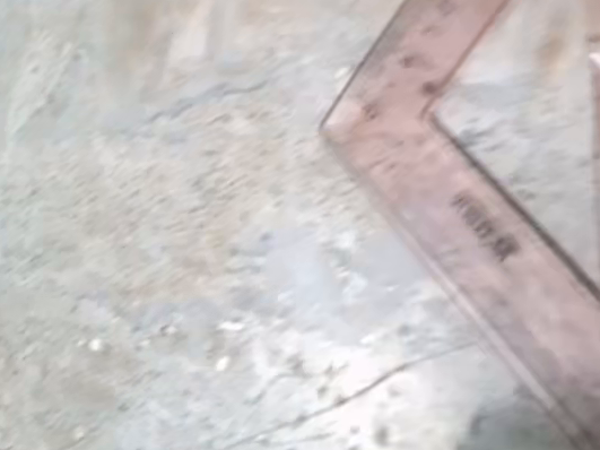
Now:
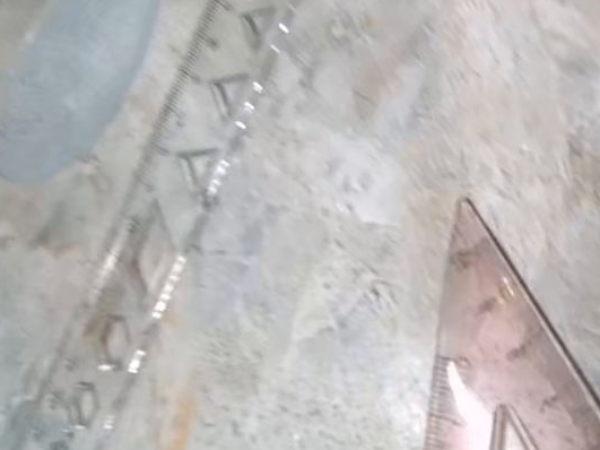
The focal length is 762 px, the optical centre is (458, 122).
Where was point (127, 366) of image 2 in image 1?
out of view
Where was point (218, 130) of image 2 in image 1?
out of view
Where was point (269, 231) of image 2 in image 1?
out of view
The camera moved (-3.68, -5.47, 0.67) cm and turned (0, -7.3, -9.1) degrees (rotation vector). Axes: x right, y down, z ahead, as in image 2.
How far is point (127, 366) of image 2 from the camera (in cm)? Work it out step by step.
Same point in image 1: out of view, so can't triangulate
Estimated depth ≈ 19.2 cm
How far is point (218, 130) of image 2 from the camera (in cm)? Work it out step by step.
Same point in image 1: out of view, so can't triangulate
Estimated depth ≈ 18.9 cm
